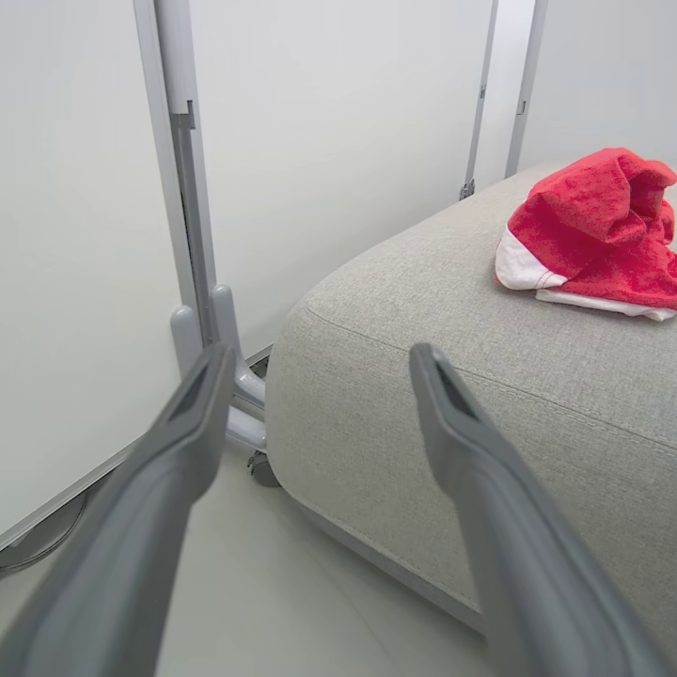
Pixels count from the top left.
[request] How far into the scene is the cloth near (582, 250), counting from the camera in inches? Answer in JSON.
[reply] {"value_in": 14.7}
[request] Determine whether the cloth near (582, 250) is wider than 8 inches. Answer in JSON.
[reply] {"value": false}
